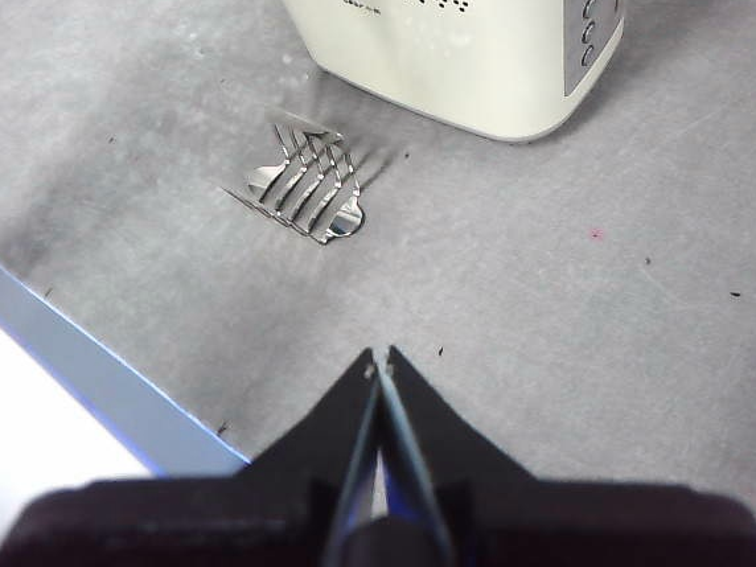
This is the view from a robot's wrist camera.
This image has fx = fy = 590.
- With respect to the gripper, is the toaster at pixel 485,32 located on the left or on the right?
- Right.
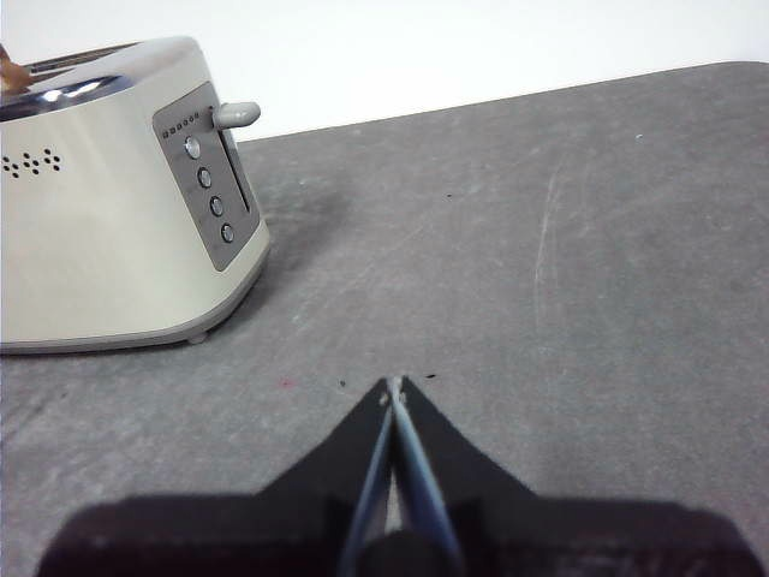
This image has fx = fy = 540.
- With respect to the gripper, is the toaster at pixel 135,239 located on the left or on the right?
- Left.
